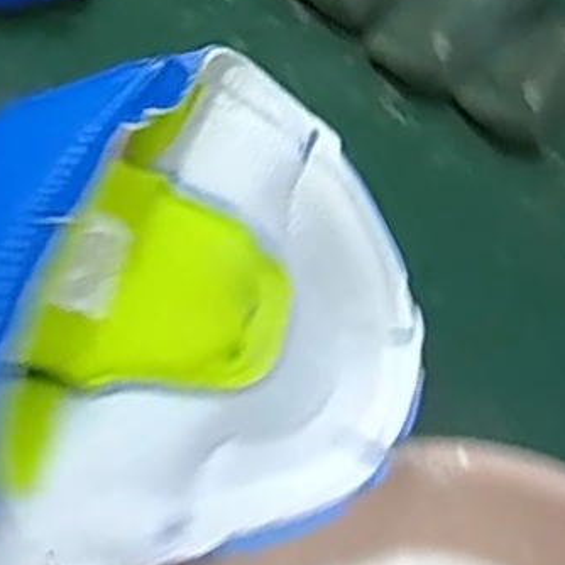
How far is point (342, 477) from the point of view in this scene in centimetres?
37.9

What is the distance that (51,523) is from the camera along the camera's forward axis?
0.545 m

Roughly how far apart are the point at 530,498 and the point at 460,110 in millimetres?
389

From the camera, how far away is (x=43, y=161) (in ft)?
1.071

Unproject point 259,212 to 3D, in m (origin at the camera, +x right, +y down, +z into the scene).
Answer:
(-0.009, -0.027, 0.379)

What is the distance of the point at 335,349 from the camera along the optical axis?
1.332 feet

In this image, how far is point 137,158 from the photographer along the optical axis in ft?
1.215

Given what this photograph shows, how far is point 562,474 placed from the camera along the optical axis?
450mm

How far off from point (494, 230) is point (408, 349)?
32.6cm

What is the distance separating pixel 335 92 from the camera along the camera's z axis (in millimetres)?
780

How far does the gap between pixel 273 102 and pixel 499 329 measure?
353 millimetres

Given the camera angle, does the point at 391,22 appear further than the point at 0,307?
Yes

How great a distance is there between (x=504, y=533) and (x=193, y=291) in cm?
21.5

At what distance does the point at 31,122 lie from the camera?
1.119 feet

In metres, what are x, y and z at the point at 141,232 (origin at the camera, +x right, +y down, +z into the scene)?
(-0.050, -0.018, 0.357)

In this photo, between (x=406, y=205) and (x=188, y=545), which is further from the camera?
(x=406, y=205)

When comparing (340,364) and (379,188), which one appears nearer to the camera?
(340,364)

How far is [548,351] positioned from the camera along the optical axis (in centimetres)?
68.6

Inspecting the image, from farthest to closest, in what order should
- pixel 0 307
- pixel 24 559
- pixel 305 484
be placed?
1. pixel 24 559
2. pixel 305 484
3. pixel 0 307

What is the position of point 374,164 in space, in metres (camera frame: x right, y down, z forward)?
(0.068, -0.087, 0.737)

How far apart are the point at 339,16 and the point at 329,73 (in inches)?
2.26

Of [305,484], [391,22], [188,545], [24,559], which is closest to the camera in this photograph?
[188,545]

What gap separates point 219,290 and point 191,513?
0.261 feet
